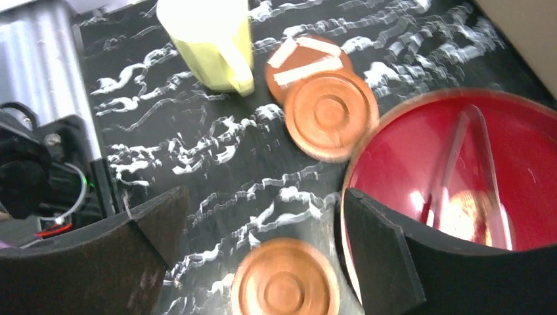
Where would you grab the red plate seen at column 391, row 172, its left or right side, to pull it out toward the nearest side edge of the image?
Right
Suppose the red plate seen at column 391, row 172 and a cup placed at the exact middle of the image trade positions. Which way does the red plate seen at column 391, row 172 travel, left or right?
Left
